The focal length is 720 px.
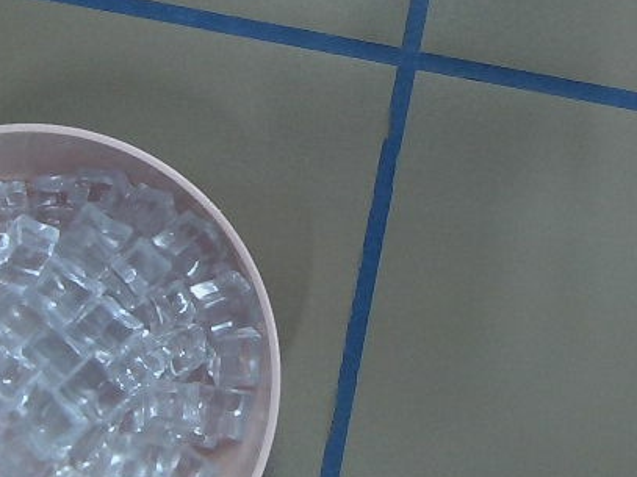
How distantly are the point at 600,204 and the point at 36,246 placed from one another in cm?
28.4

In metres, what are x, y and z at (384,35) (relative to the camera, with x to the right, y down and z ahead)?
(0.036, -0.110, 0.385)

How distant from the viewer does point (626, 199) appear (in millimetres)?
381

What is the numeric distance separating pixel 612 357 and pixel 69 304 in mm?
275

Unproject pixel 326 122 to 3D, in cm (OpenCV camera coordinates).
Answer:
(0.4, -6.2, 38.7)

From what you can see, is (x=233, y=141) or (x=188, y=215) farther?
(x=233, y=141)

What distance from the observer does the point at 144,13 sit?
39.1 cm

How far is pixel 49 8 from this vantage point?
0.393 m

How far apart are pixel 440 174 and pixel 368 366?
0.109m

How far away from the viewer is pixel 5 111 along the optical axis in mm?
394

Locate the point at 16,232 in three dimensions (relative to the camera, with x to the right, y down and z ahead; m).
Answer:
(-0.138, -0.003, 0.342)

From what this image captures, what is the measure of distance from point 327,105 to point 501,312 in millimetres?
145

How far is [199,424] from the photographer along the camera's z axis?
1.121 ft

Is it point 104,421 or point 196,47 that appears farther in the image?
point 196,47

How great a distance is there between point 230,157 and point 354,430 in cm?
15.9

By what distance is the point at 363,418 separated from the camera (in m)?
0.387

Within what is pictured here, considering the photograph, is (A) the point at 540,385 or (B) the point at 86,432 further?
(A) the point at 540,385

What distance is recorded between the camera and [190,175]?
0.390 meters

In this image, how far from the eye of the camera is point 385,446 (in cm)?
38.7

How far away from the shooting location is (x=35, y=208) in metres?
0.346

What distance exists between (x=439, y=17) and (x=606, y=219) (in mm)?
142
